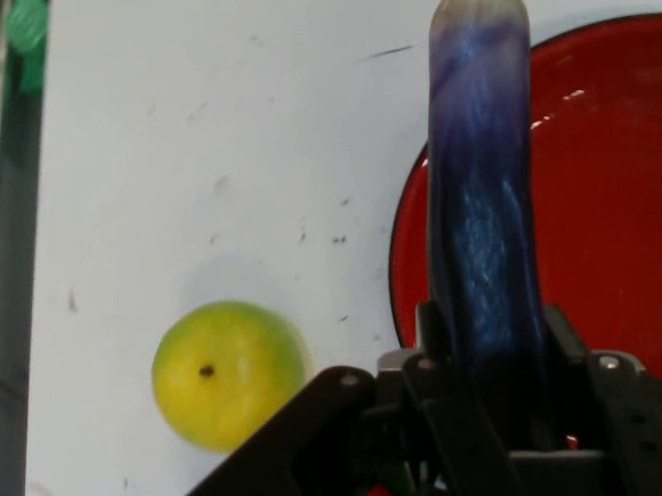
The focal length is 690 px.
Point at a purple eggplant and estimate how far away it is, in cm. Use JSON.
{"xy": [482, 189], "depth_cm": 15.4}
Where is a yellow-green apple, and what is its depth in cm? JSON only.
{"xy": [227, 372], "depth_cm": 36.3}
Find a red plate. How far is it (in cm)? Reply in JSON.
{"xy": [639, 177], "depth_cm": 36.1}
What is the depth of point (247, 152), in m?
0.466
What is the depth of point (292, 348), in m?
0.388
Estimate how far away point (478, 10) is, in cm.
15.6
